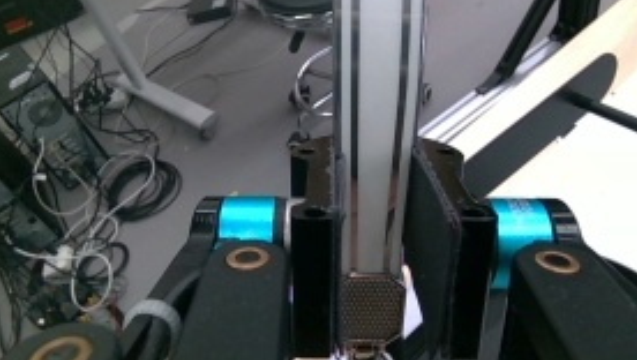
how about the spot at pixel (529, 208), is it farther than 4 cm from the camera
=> Yes.
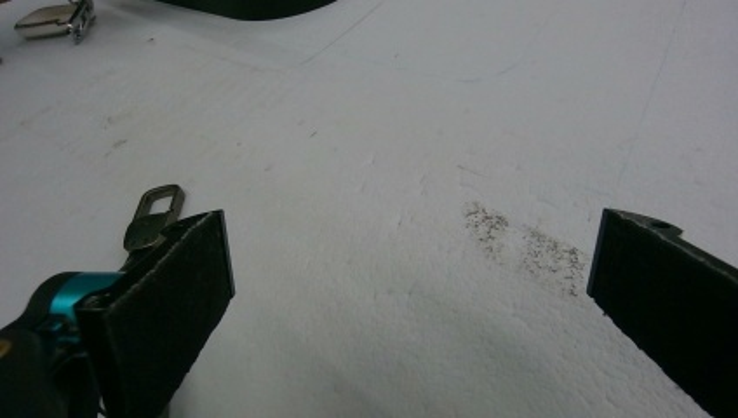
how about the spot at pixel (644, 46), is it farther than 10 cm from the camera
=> Yes.
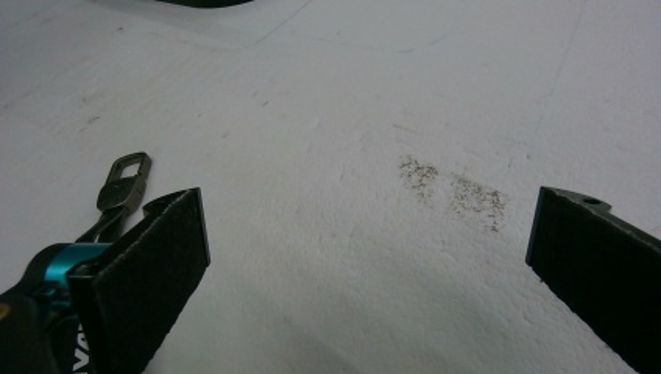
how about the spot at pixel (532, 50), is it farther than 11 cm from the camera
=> Yes.
